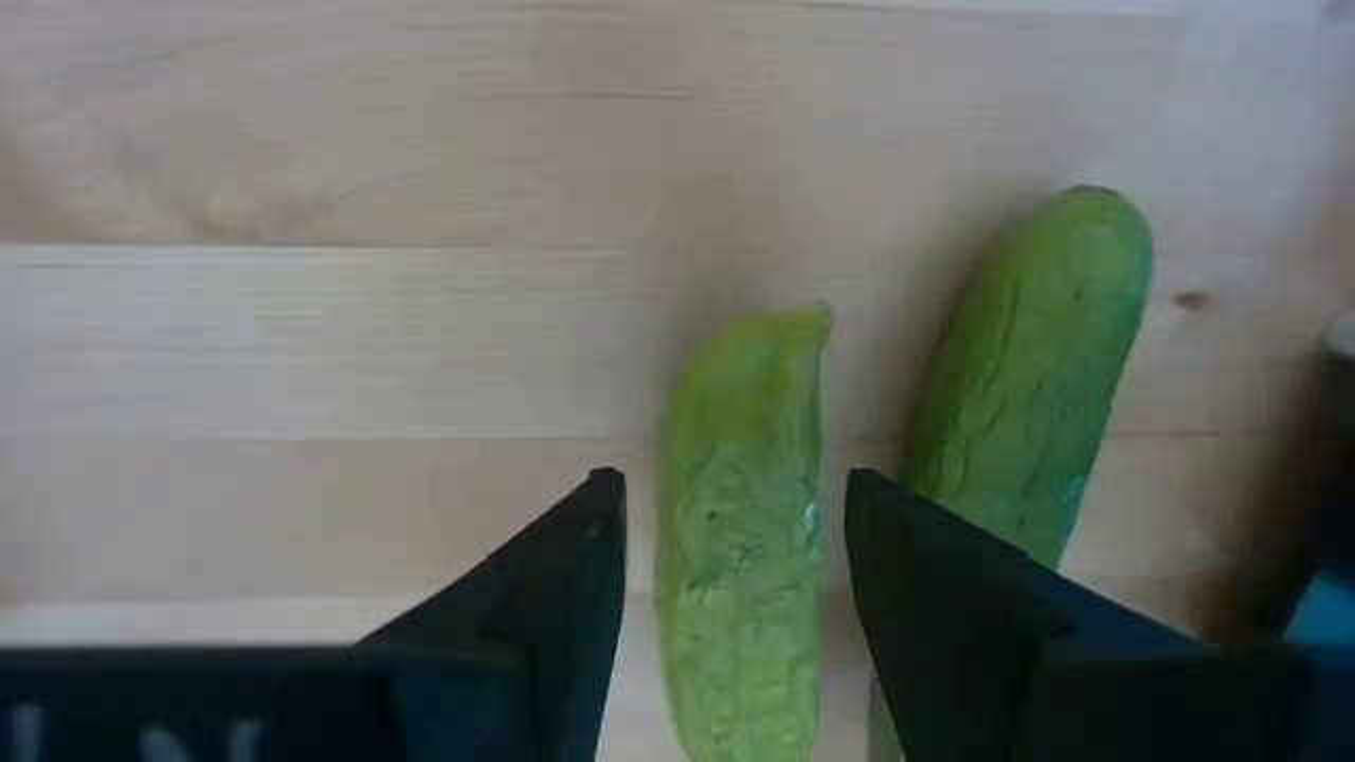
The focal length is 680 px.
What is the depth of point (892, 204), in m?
0.146
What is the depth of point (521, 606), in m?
0.061
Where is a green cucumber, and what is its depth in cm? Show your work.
Position in the image: (735, 585)
Opposite edges: (660, 531), (819, 536)
Apparent size = √((819 - 660)² + (536 - 531)²) = 159 px
True size ≈ 3.2 cm
Distance from the camera = focal length · true size / apparent size = 680 · 3.2 / 159 = 13.7 cm
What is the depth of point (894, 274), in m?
0.152
